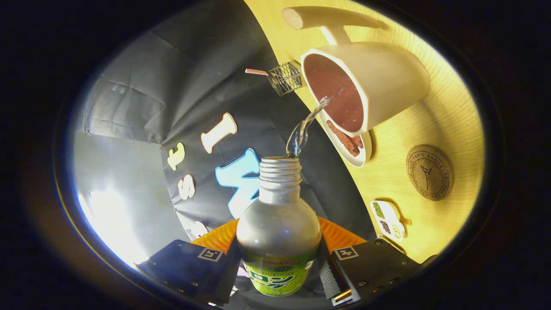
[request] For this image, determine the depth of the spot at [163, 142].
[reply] 105.9 centimeters
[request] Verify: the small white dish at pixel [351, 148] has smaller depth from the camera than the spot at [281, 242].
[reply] nope
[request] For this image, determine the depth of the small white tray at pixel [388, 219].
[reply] 20.9 centimeters
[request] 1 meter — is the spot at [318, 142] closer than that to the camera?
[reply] yep
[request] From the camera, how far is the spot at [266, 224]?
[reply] 8.1 centimeters
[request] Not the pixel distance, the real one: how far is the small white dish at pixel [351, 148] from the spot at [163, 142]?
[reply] 155.1 centimeters
